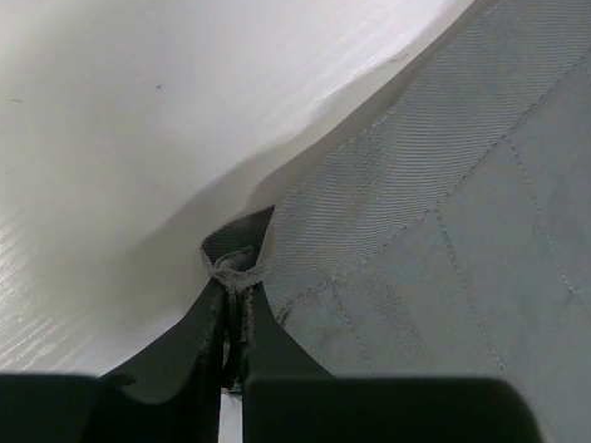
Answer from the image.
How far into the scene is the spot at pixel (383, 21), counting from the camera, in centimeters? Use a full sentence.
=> The distance from the camera to the spot at pixel (383, 21) is 16.1 cm.
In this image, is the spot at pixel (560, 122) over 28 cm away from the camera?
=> No.
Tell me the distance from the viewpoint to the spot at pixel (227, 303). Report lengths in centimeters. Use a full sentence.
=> The spot at pixel (227, 303) has a depth from the camera of 12.0 cm.
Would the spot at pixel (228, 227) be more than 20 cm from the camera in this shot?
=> No.
